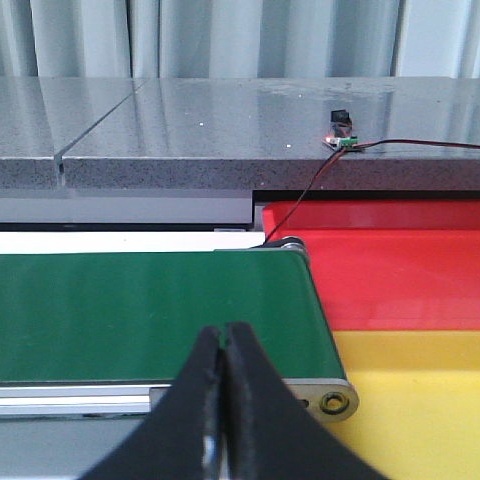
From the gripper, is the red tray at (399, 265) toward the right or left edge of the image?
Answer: right
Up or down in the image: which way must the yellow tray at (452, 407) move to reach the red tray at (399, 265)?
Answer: up
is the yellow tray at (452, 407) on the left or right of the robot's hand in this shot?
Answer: right
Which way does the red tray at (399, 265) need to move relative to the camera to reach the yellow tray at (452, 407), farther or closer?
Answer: closer
